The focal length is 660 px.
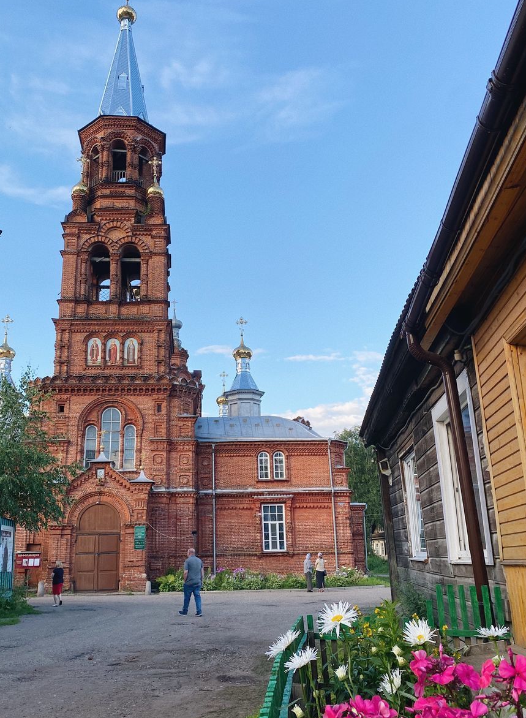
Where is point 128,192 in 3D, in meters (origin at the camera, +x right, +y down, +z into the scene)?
(-6.58, -8.15, 32.13)

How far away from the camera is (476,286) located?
4877mm

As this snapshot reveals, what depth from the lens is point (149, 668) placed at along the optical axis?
803cm

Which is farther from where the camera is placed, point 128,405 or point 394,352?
point 128,405

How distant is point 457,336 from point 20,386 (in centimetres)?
1755

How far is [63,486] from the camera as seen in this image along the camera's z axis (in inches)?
871

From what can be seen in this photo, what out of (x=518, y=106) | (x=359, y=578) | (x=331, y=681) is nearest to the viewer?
(x=518, y=106)

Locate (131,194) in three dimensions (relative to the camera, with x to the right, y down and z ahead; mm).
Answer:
(-6397, -8023, 32103)

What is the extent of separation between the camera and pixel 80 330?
29606 mm

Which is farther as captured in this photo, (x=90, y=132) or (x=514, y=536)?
(x=90, y=132)

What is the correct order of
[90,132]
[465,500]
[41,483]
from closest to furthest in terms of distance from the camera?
[465,500] → [41,483] → [90,132]

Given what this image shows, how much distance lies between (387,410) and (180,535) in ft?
66.9

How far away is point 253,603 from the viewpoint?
62.0 ft

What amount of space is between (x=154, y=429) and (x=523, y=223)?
2591 centimetres

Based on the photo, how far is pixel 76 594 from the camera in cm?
2568

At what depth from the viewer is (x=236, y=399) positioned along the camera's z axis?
4416cm

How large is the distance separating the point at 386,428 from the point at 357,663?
7.13 metres

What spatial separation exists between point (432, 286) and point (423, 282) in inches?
2.9

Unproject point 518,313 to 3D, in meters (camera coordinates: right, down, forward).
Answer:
(1.65, -0.29, 4.25)

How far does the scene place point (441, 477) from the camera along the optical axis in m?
6.71

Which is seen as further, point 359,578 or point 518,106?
point 359,578

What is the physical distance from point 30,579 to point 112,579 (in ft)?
10.9

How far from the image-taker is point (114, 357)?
97.1 feet
